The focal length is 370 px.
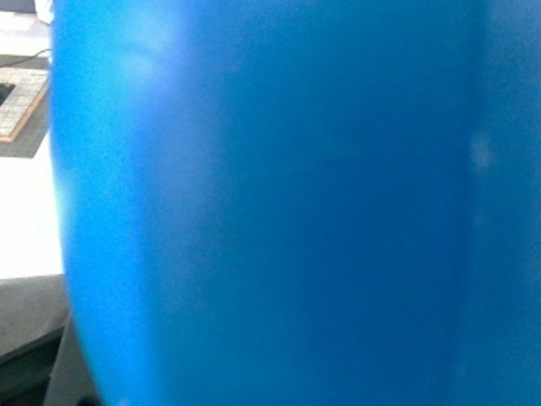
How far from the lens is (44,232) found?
1.061m

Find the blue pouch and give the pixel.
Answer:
(323, 203)

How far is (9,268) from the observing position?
978 mm

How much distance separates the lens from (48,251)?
102.1 centimetres

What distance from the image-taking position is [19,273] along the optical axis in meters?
0.972

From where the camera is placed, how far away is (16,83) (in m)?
1.443

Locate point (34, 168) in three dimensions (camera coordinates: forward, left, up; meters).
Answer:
(1.206, 0.796, 0.117)

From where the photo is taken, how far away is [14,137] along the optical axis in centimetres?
127.8

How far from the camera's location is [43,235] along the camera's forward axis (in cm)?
105.2

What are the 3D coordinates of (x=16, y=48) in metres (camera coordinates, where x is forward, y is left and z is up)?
(1.594, 1.140, 0.694)

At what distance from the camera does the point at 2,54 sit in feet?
5.102
